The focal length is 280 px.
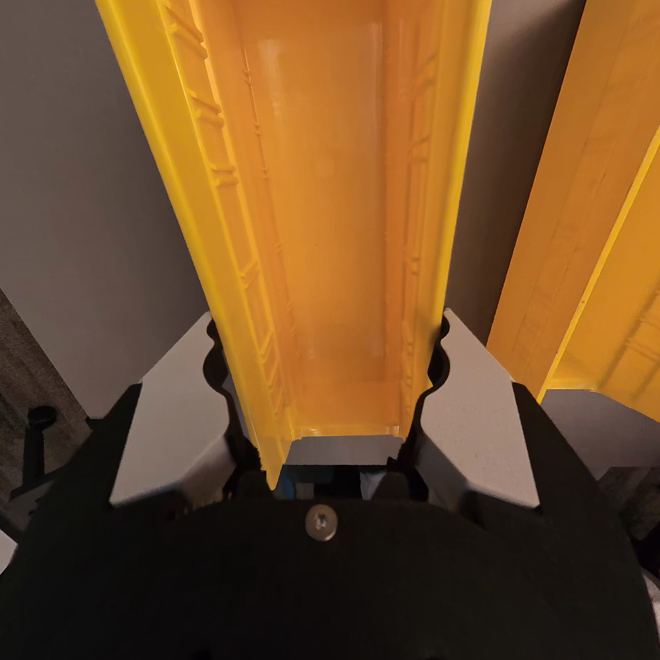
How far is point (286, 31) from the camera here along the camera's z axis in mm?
151

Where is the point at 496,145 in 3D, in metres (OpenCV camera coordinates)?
(0.127, -0.140, 0.211)

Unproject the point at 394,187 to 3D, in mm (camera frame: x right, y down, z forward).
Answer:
(38, -83, 162)

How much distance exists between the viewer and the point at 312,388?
24.8 cm

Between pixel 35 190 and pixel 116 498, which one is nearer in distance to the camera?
pixel 116 498

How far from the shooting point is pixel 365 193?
7.42 inches

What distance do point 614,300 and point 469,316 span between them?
11.2 cm

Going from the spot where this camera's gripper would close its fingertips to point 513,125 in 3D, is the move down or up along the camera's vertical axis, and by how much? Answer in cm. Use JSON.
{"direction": "up", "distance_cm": 13.6}

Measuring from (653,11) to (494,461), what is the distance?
217 millimetres

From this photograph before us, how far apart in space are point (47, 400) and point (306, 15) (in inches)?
77.67

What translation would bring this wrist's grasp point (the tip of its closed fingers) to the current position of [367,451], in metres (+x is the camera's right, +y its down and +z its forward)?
(0.054, 0.185, 0.237)

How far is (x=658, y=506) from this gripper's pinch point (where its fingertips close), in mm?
2580

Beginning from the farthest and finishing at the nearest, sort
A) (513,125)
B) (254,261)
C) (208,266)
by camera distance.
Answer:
(513,125) > (254,261) > (208,266)

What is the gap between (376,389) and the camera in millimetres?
242

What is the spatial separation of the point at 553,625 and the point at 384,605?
24 mm

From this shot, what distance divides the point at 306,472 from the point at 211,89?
641mm

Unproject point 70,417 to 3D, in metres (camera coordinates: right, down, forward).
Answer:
(-1.369, 0.461, 1.460)

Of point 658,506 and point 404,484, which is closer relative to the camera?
point 404,484

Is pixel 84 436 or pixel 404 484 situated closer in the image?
pixel 404 484

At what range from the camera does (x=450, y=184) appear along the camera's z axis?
0.332ft

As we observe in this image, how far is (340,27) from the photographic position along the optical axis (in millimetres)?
150

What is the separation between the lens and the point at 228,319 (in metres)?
0.126

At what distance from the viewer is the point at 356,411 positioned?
0.231 m

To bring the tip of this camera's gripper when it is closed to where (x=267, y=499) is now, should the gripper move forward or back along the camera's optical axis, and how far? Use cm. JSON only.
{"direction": "back", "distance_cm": 9.9}

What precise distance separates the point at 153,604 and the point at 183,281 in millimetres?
277

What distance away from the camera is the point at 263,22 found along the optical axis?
14.9 centimetres

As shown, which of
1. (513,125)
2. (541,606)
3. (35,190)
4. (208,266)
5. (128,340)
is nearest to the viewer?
(541,606)
